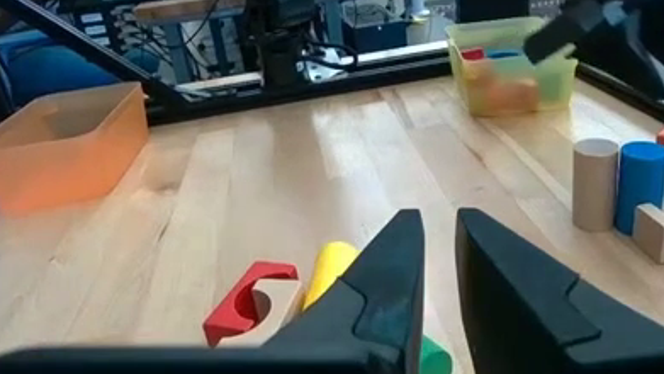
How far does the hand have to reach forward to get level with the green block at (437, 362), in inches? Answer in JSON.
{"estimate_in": 4.8}
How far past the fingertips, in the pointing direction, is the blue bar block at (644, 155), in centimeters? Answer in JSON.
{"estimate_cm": 24.5}
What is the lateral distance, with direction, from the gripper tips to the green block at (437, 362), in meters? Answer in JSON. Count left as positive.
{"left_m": -0.017}
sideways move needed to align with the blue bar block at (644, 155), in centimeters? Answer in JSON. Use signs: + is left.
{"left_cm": -16.3}
